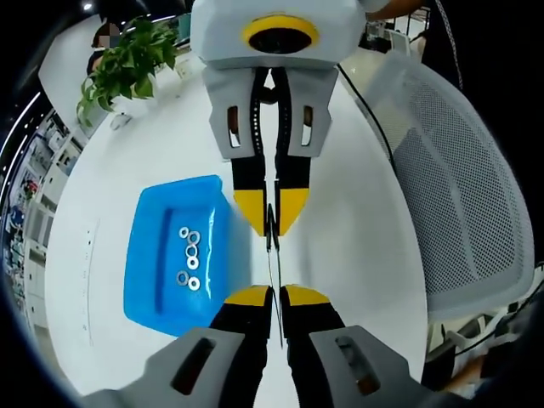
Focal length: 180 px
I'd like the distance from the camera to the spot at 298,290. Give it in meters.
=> 0.103 meters.
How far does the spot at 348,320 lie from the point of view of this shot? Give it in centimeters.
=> 15.0 centimeters.
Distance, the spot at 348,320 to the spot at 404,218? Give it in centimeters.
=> 14.7 centimeters.
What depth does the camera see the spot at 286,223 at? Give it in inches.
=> 5.4 inches.
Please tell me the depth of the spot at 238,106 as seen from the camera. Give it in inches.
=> 3.8 inches.
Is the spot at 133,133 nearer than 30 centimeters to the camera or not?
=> No.
